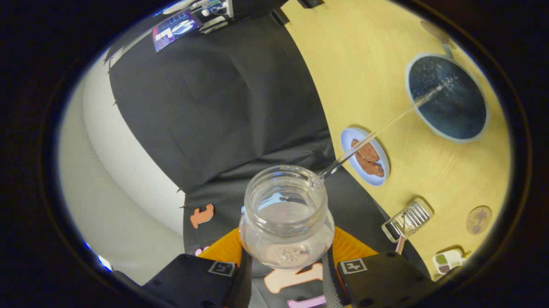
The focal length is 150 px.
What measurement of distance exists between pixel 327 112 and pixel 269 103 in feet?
1.77

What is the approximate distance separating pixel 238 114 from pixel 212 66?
0.43 meters

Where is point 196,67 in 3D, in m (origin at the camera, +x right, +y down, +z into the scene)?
(-0.528, -0.659, 0.767)

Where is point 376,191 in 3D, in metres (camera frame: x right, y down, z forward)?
(0.336, 0.139, 0.416)

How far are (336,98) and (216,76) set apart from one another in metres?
0.82

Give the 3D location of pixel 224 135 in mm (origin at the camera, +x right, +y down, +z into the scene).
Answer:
(-360, -157, 1058)

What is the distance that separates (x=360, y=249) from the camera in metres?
0.07

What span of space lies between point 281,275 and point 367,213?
488 millimetres

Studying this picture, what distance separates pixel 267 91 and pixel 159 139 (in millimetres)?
1005

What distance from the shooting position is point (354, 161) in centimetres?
44.7

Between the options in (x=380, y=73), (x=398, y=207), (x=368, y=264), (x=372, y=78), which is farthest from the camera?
(x=398, y=207)

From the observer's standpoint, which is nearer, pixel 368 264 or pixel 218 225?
pixel 368 264

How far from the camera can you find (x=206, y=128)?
1.03 meters

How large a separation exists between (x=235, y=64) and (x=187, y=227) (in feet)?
4.70

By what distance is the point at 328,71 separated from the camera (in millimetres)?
310

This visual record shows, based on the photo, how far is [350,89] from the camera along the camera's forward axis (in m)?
0.28

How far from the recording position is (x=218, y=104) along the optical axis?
0.94m

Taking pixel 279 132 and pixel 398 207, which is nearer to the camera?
pixel 398 207

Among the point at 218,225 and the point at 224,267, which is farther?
the point at 218,225

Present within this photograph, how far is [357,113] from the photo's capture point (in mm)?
317

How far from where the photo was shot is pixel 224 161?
1.17 m

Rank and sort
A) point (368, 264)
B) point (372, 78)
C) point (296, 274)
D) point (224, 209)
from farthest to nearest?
point (224, 209), point (296, 274), point (372, 78), point (368, 264)

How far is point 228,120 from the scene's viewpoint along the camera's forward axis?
1.00 m
